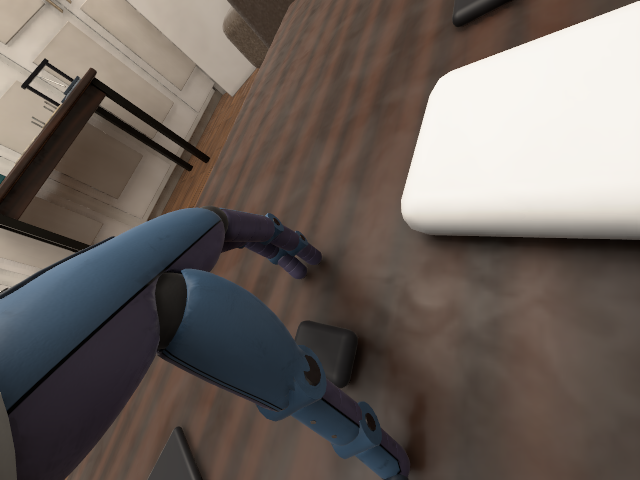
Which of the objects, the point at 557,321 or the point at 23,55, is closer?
the point at 557,321

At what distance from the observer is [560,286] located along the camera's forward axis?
0.416 ft

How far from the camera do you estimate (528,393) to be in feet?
0.39

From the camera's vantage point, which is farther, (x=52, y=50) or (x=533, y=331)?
(x=52, y=50)

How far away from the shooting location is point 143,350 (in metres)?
0.07

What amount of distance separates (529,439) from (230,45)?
2.78m

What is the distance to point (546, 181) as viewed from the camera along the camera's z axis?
117 millimetres

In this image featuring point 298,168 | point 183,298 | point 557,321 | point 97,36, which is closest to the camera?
point 183,298

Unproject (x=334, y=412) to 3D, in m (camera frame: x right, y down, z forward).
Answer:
(0.006, 0.066, 0.107)

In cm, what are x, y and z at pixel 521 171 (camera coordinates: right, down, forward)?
(9.1, -3.1, 12.5)

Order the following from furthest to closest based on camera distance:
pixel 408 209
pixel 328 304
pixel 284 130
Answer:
pixel 284 130
pixel 328 304
pixel 408 209

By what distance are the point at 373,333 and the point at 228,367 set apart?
0.11m

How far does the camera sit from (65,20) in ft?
6.13

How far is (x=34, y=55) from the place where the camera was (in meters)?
1.75

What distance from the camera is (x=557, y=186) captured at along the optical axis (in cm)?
11.4

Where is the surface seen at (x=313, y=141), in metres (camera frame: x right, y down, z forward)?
(-0.008, -0.116, 0.325)

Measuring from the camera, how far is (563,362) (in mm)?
116

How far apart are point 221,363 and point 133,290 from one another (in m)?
0.03

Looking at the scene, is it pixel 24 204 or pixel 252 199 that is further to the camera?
pixel 24 204

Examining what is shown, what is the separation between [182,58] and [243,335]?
3075 millimetres

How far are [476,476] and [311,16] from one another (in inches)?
26.84

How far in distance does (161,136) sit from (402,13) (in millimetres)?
2480

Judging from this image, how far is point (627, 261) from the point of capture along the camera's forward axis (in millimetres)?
116
